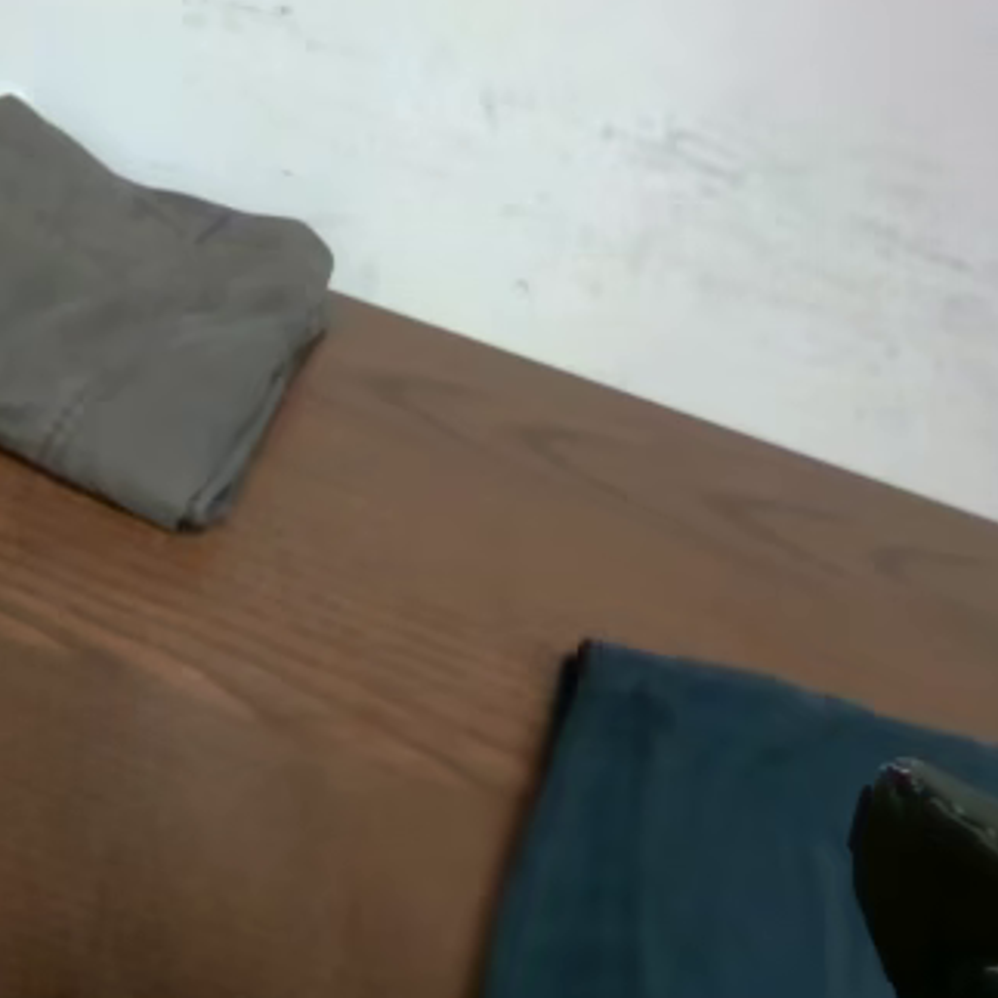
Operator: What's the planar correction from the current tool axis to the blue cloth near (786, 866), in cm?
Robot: Move 13.1 cm right and 18.9 cm down.
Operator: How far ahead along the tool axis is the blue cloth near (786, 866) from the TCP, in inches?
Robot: Close to 6.5 in.
